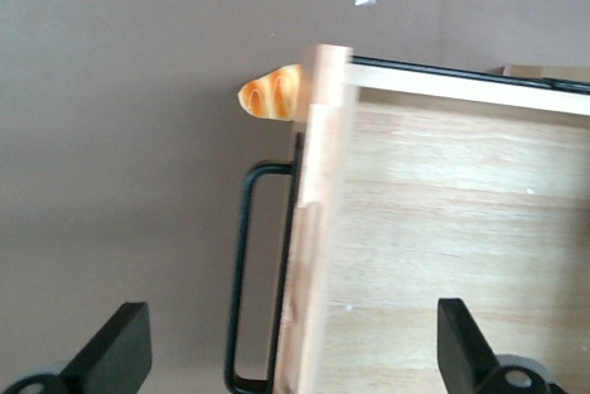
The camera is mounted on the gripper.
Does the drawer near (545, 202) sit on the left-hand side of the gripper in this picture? no
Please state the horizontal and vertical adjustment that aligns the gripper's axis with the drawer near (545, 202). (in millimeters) right: 192 mm / down: 47 mm
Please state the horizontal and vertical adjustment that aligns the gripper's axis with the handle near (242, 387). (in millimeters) left: 45 mm / down: 151 mm
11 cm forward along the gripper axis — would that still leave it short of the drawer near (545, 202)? yes
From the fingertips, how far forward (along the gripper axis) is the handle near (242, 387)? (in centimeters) 14.8 cm
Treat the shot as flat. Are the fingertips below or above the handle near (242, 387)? above
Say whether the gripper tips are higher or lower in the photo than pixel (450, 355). higher
